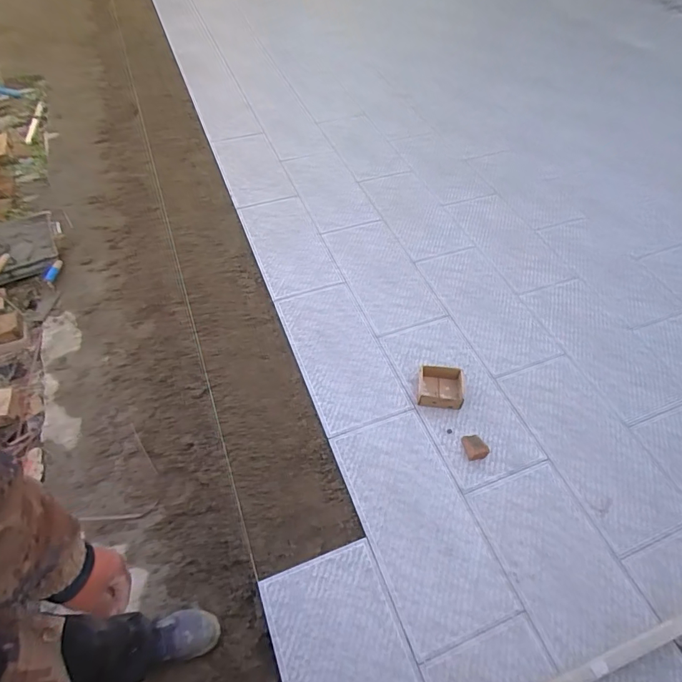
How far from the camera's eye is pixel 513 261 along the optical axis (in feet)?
6.051

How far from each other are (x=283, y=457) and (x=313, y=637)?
1.493 ft

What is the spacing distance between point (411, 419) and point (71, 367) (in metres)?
1.245

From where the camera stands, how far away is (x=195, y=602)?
3.850 ft

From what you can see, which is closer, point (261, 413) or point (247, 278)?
point (261, 413)

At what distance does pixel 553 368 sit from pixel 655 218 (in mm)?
1074

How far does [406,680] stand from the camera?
1.009 metres

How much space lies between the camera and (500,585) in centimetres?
113.2

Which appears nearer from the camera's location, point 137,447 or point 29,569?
point 29,569

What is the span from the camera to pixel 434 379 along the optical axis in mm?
1464

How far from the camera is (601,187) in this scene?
7.080 ft

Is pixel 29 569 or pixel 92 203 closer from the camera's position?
pixel 29 569

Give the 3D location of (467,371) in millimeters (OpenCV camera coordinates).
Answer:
(433, 106, 1510)

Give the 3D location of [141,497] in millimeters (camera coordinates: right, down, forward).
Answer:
(-606, 475, 1338)

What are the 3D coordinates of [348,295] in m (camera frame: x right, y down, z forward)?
(0.030, -0.174, 1.693)

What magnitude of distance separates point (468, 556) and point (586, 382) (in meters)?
0.733

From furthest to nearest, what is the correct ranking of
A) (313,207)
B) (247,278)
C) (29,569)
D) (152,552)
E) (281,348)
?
(313,207)
(247,278)
(281,348)
(152,552)
(29,569)

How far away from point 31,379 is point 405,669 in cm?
154.4

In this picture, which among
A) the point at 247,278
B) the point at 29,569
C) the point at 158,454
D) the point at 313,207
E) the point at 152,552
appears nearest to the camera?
the point at 29,569

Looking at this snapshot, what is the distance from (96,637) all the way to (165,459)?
62.5 centimetres

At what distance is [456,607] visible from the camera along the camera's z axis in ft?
3.607

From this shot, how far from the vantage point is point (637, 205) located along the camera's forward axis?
6.779 feet

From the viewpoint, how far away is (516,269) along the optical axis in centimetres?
181.8
